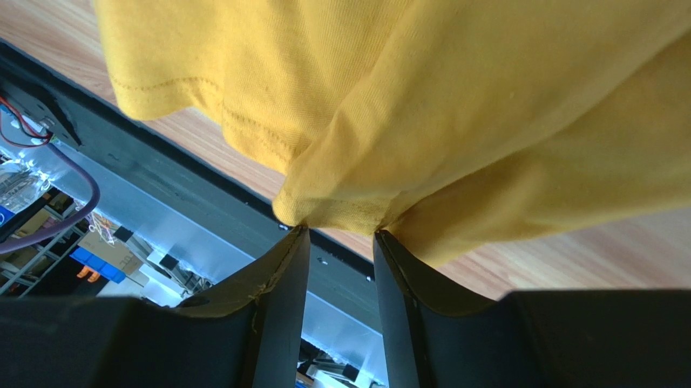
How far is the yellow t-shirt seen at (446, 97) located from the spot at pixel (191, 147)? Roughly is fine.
0.18 m

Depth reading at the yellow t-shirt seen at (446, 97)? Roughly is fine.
0.08 m

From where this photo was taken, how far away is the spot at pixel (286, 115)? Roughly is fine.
0.12 m

